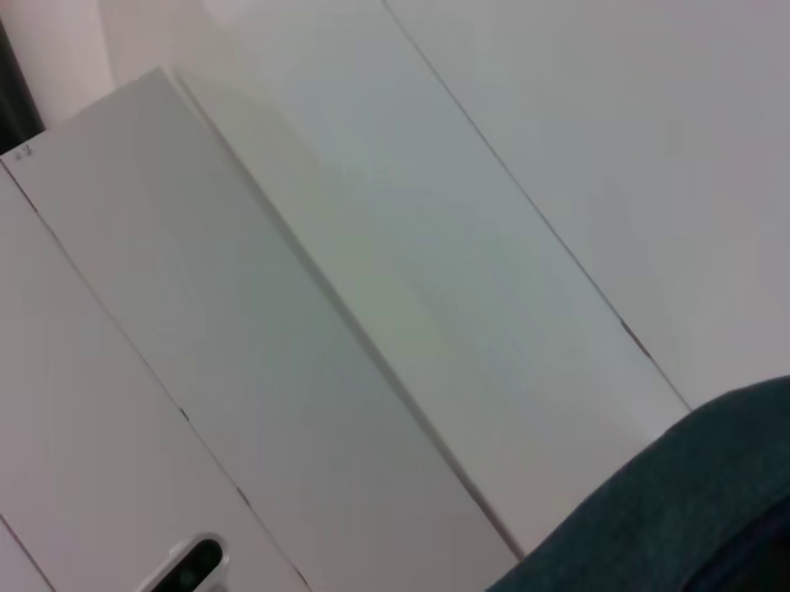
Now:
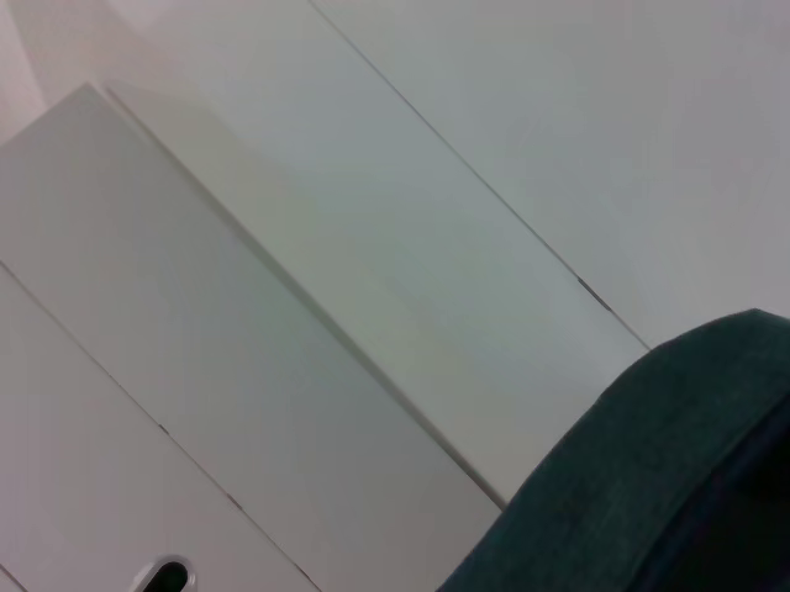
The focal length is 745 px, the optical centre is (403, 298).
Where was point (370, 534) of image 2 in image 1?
[372, 547]
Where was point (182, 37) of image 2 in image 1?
[260, 37]
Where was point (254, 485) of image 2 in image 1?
[265, 481]
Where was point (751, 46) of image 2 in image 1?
out of view
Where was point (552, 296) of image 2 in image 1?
[591, 334]
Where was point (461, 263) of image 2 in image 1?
[502, 289]
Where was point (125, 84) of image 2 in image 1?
[195, 75]
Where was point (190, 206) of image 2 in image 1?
[240, 200]
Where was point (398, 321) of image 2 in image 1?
[429, 338]
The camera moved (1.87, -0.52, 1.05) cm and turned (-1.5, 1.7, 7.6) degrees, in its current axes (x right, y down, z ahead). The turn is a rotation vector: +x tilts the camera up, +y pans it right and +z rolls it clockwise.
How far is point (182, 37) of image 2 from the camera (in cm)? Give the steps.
Match in image 1: (260, 37)
Lens distortion: small
With the camera's turn undone = (260, 37) rotated by (1.5, -1.7, -7.6) degrees = (200, 36)
Disparity in x = 200 - 182 = 18 px
Pixels from centre = 200 - 403 = -203 px
Depth = (focal length · move right - pixels from centre · move ahead) / disparity = (745 · 1.87 - (-203) · 1.05) / 18 = (1393.15 - (-213.15)) / 18 = 1606.3 / 18 = 89.2 cm
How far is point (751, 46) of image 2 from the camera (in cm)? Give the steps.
Match in image 1: out of view, so can't triangulate
Depth ≈ 42.4 cm
